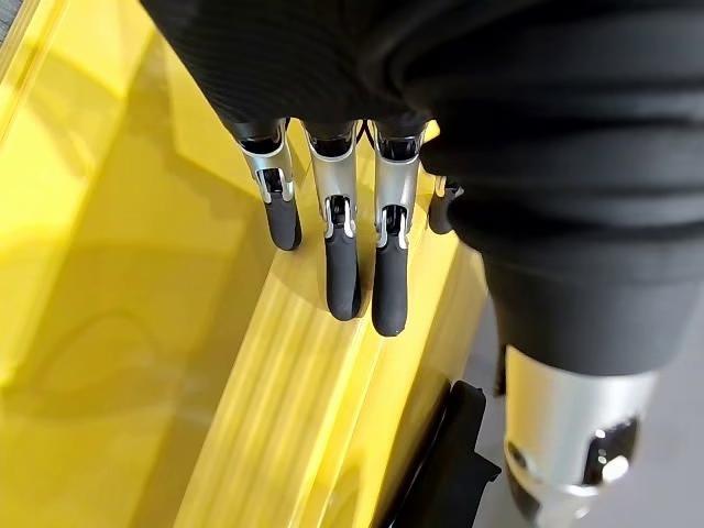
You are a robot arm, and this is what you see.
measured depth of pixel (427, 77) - 2.1 inches
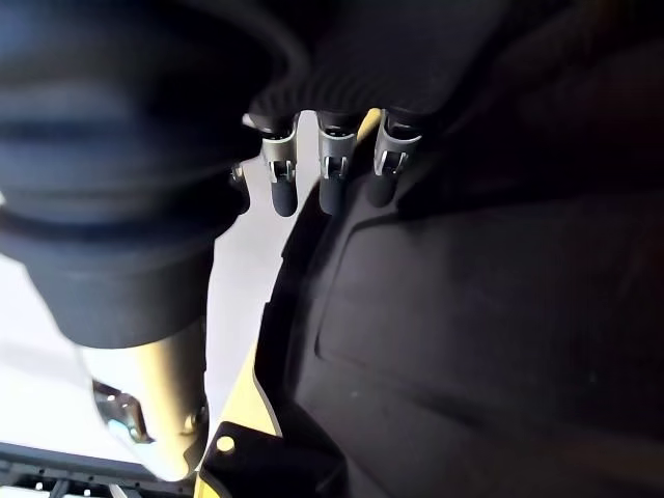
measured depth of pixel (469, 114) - 5.3 inches
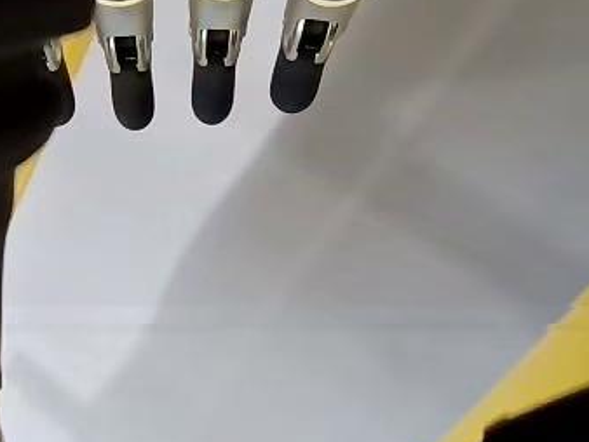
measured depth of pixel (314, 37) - 5.9 inches
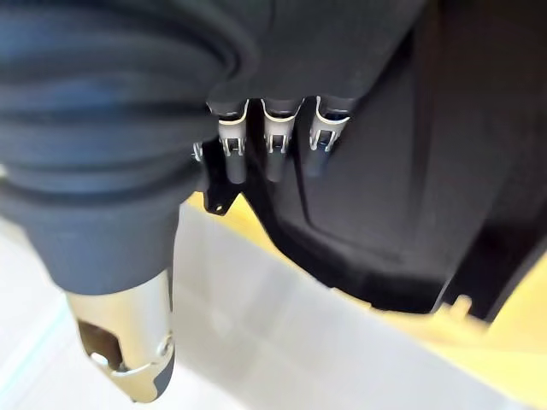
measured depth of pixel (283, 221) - 8.0 inches
